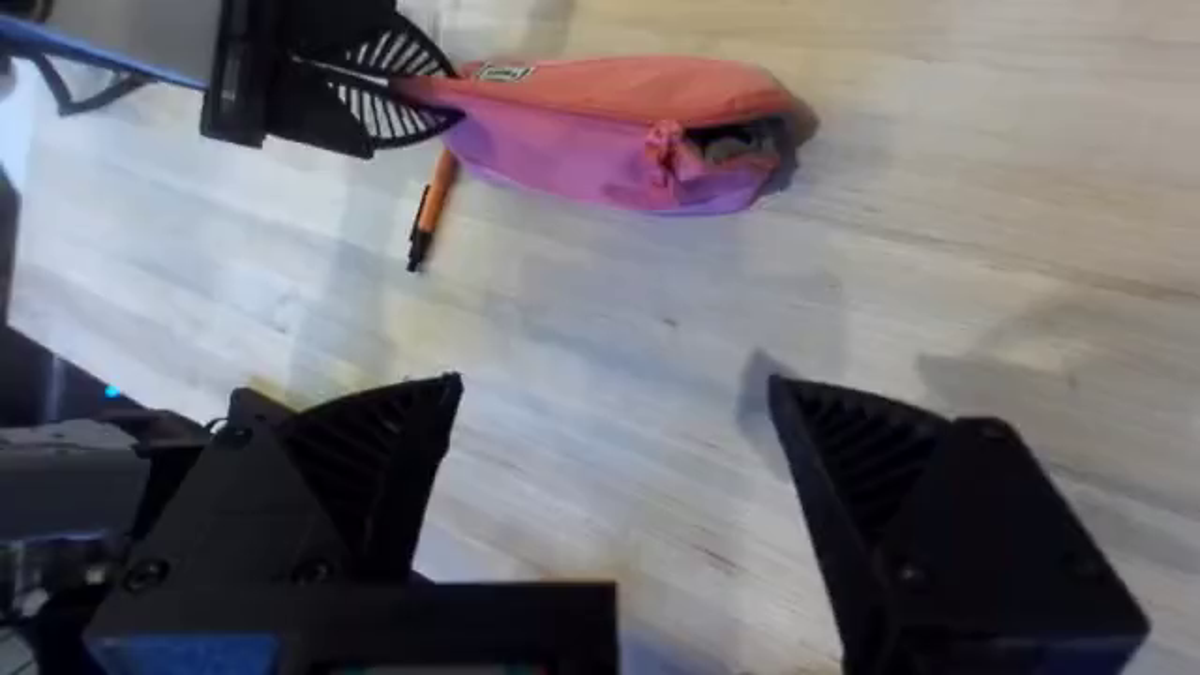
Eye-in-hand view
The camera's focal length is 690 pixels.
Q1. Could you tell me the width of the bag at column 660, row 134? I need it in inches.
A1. about 3.0 inches

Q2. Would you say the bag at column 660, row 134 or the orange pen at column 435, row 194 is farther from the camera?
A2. the orange pen

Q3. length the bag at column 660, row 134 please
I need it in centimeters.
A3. about 21.2 centimeters

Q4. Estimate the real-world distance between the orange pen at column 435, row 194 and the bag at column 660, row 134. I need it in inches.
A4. about 8.9 inches

